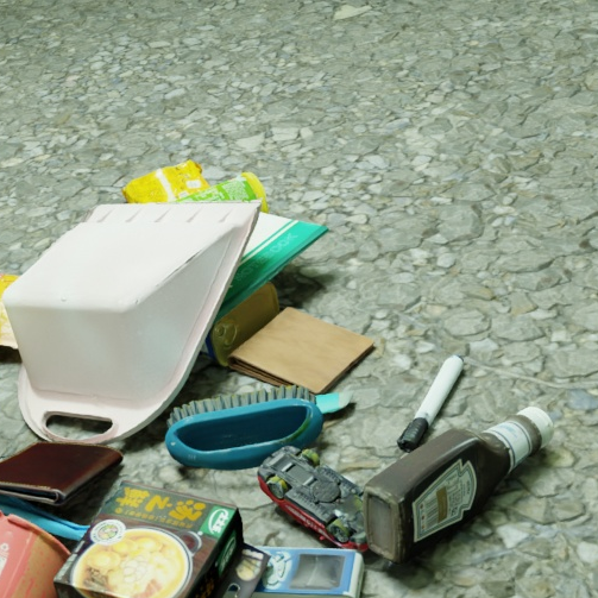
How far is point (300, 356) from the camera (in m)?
1.081
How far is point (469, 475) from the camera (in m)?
0.853
